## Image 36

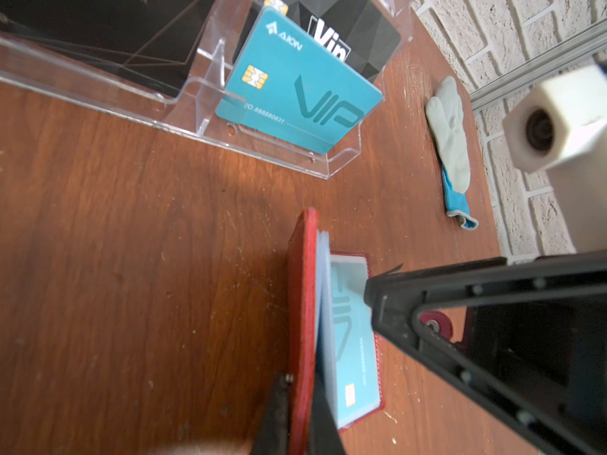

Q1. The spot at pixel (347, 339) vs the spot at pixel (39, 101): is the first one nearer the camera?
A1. no

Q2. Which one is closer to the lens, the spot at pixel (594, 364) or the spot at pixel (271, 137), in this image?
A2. the spot at pixel (594, 364)

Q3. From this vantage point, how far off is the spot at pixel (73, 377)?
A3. about 0.081 m

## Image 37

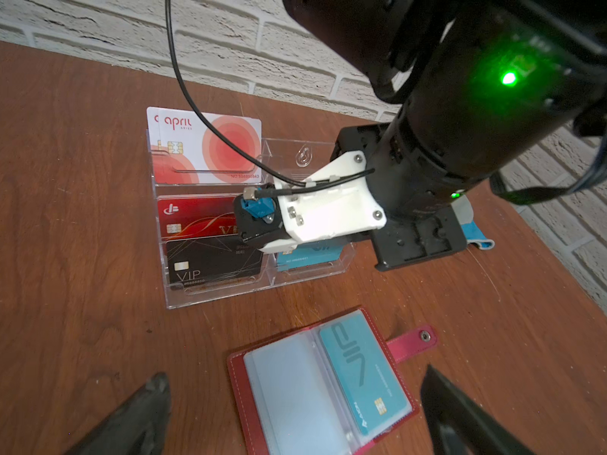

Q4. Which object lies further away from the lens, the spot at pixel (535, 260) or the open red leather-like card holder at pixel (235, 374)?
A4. the spot at pixel (535, 260)

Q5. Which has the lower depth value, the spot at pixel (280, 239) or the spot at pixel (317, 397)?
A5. the spot at pixel (280, 239)

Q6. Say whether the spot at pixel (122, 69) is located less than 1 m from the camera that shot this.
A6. yes

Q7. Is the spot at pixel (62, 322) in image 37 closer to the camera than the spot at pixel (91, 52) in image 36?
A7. no

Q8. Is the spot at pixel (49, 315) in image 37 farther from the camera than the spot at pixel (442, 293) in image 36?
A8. yes

